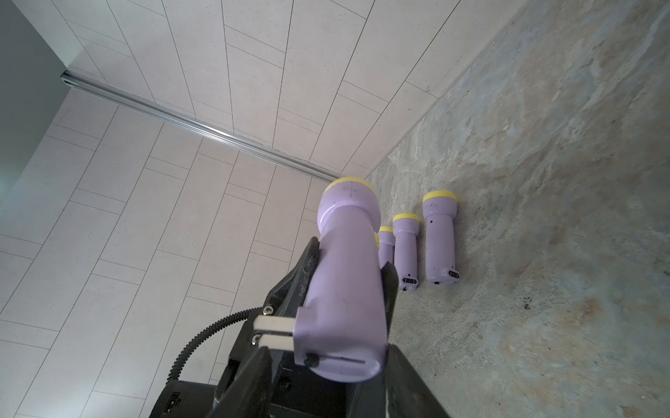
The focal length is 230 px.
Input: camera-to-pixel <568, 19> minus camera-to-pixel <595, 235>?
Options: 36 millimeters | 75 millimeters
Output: 75 millimeters
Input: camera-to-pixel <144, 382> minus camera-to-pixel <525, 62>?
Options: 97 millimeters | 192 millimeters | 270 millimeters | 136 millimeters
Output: 270 millimeters
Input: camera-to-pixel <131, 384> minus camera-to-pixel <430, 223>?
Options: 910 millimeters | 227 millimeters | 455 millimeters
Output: 227 millimeters
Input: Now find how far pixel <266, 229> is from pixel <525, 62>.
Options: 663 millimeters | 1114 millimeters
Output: 663 millimeters
